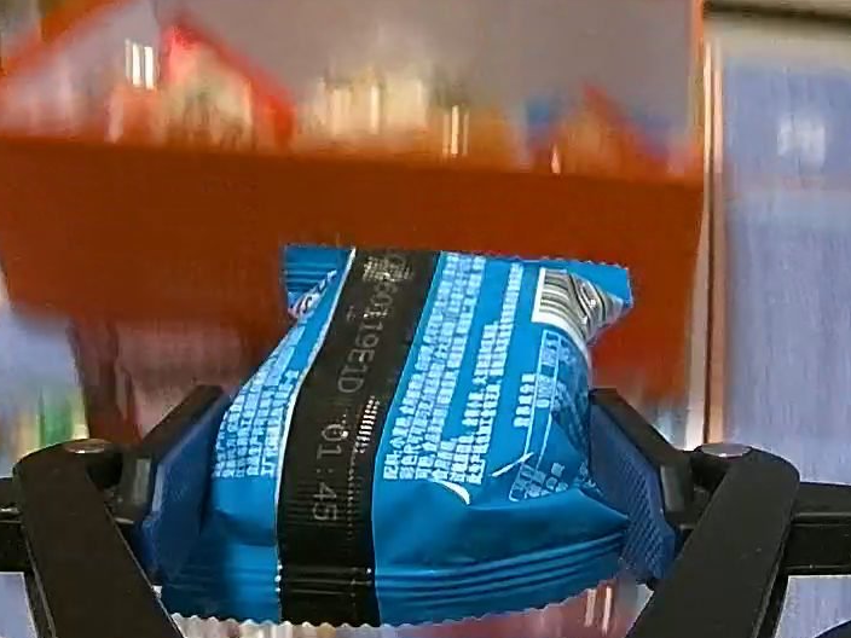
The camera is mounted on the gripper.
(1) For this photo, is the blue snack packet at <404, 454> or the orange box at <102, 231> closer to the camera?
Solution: the blue snack packet
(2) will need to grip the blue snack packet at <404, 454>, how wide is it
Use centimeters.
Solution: 5.1 cm
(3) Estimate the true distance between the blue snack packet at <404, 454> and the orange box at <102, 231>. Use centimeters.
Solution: 24.1 cm
